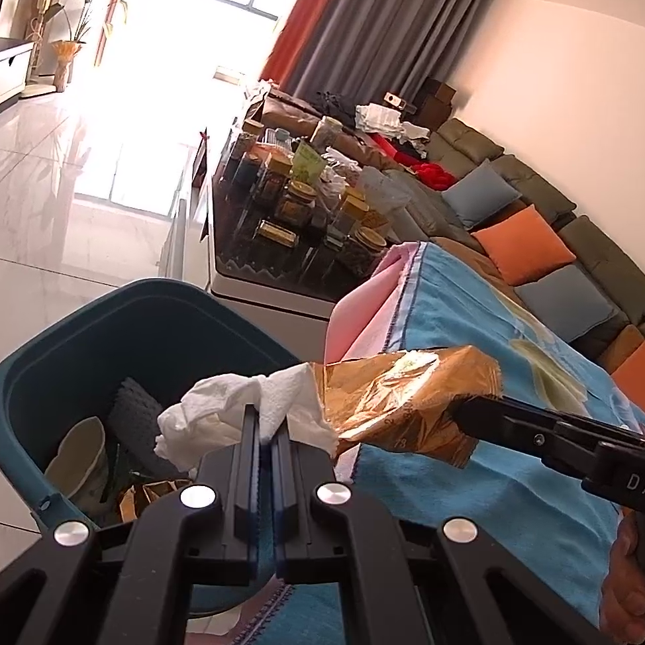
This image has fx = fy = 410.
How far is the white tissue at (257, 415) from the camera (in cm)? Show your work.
Actual span ≈ 5.1 cm
Edges: (159, 427), (323, 408)
Span in the image = √((323 − 159)² + (427 − 408)²) = 165 px
Distance from the camera = focal length × actual span ÷ span in the image = 410 × 5.1 ÷ 165 = 12.7 cm
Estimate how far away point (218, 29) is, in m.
3.07
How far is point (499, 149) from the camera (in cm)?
220.1
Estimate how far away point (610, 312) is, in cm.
123.9
